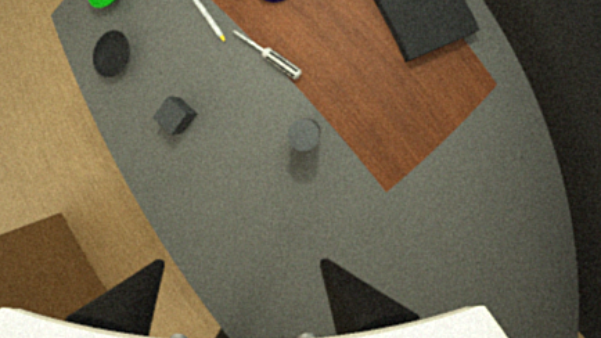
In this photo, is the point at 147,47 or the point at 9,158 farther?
the point at 9,158

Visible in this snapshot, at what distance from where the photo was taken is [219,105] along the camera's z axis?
48.4cm

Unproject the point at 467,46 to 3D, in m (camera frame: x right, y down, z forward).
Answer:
(0.290, -0.194, 0.432)

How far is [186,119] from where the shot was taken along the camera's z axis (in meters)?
0.463

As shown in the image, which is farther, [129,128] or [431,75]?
[129,128]

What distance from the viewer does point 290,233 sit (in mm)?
513

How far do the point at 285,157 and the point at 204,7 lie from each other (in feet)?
0.969

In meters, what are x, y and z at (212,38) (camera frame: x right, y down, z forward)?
(-0.144, -0.223, 0.464)

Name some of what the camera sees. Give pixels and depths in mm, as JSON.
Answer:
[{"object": "cube", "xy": [175, 115], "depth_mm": 447}, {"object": "cylinder", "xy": [303, 135], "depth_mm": 397}, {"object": "pen", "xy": [208, 17], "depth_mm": 449}, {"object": "screwdriver", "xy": [276, 58], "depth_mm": 445}]

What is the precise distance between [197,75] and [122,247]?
57.88 inches

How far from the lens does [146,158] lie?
51.3cm

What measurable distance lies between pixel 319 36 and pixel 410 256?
1.318ft

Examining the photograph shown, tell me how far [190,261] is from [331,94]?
401 mm

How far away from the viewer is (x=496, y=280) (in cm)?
49.8

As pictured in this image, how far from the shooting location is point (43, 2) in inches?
50.17

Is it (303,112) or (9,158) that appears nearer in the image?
(303,112)

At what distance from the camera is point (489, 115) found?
0.449 meters

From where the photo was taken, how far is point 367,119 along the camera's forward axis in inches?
18.44
